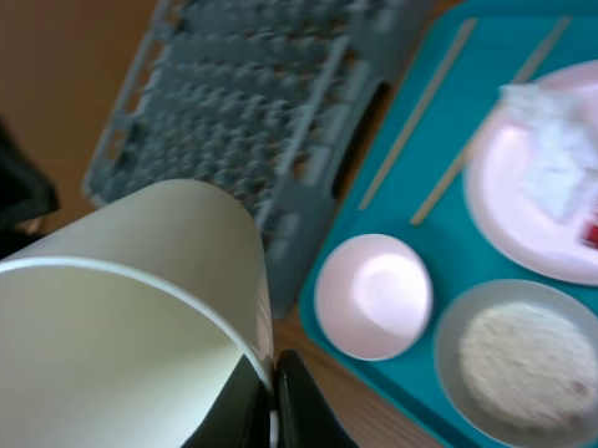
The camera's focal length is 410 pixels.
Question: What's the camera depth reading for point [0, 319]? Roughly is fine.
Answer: 10 cm

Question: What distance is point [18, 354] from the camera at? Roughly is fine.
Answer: 11 cm

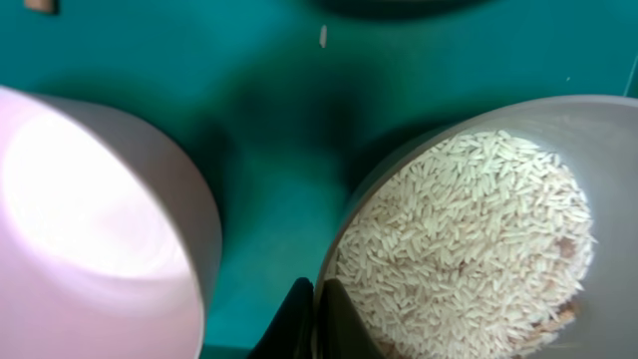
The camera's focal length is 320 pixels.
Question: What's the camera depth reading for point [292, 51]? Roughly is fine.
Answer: 12 cm

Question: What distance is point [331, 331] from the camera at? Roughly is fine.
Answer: 6 cm

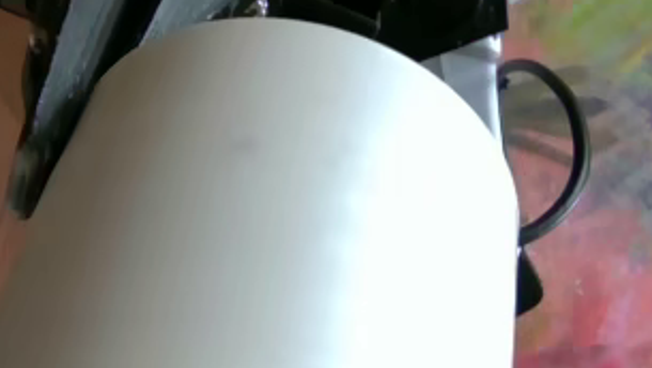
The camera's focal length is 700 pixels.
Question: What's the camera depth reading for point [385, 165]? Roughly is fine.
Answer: 9 cm

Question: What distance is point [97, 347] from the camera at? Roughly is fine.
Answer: 7 cm

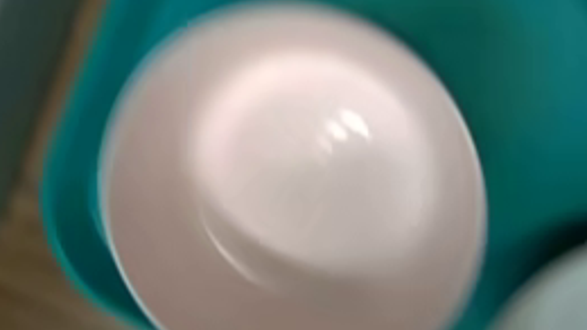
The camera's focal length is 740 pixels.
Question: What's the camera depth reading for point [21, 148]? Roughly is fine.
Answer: 29 cm

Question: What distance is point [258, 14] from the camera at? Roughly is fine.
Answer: 23 cm

